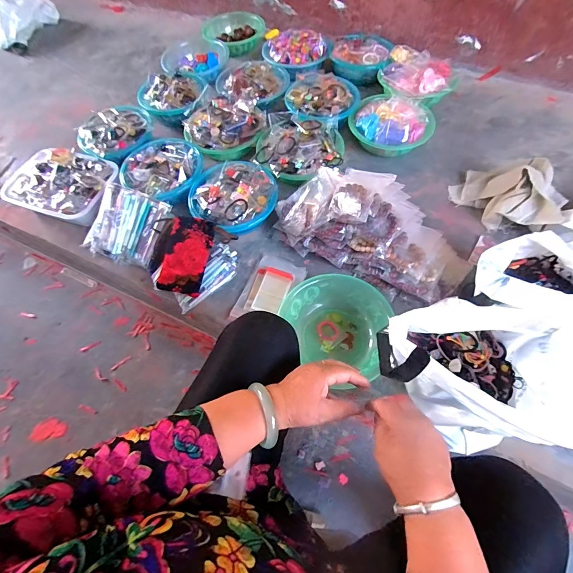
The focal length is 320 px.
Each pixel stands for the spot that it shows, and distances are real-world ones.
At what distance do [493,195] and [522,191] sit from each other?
0.067 m

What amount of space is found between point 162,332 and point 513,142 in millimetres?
1152

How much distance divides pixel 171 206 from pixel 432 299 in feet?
2.141

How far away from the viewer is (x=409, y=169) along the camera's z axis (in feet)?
3.006

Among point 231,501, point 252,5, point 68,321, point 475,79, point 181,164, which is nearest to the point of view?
point 231,501

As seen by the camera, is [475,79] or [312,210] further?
[475,79]

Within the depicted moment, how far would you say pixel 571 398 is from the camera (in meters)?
0.462

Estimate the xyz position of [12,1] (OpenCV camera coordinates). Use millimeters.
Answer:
(-1029, -1069, 1209)

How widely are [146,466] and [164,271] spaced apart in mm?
453

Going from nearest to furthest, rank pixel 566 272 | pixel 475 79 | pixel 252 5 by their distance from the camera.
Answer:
pixel 566 272
pixel 475 79
pixel 252 5

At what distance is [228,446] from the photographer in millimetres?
351

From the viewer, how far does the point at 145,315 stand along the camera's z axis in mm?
963

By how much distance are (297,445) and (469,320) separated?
0.482 meters

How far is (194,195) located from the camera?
0.816 meters

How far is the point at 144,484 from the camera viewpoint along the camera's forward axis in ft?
1.040

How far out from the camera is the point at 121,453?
12.79 inches

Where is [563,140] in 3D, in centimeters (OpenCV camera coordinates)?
(81.8, -43.1, 95.1)

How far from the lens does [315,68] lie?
1.097m

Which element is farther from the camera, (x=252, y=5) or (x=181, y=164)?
(x=252, y=5)

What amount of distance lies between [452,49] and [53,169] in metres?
1.308

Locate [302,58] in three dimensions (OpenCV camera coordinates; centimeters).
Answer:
(5.3, -76.3, 107.9)

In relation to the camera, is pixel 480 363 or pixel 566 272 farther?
pixel 566 272

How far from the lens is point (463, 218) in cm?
83.8
